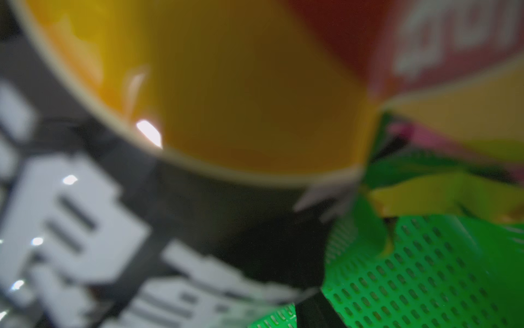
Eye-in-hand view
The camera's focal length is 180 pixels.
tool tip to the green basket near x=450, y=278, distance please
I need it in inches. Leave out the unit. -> 4.9
